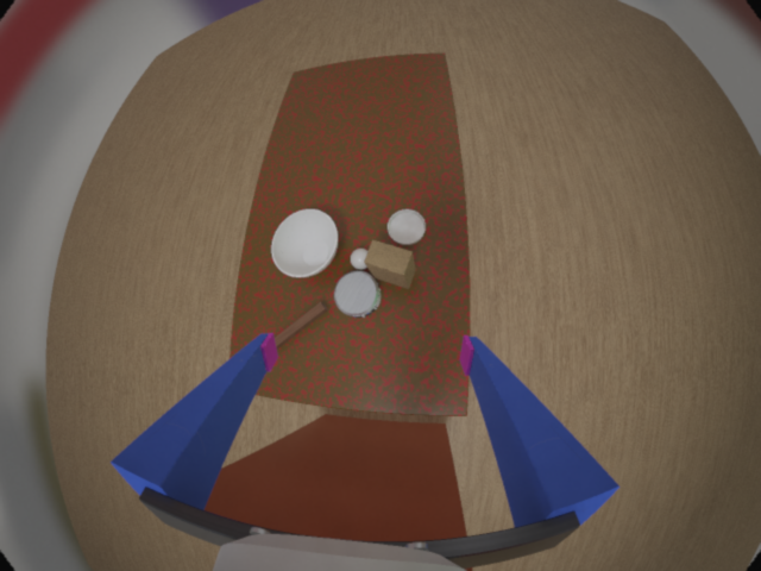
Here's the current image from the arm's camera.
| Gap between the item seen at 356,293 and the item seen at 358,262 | 0.007 m |
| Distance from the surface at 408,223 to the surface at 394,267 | 0.162 m |
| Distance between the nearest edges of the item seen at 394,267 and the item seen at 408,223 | 0.039 m |
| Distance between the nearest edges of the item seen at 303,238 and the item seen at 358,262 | 0.031 m |
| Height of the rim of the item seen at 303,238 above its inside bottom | 0.065 m |
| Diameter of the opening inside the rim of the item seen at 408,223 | 0.071 m |
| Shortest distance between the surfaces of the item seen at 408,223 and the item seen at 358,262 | 0.054 m |
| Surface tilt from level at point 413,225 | 0° |
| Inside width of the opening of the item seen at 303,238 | 0.132 m |
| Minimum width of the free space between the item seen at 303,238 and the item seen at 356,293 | 0.034 m |
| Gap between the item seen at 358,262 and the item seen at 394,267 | 0.017 m |
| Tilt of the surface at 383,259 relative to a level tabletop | 1° |
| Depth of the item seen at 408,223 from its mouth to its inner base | 0.009 m |
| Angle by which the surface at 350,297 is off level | 0° |
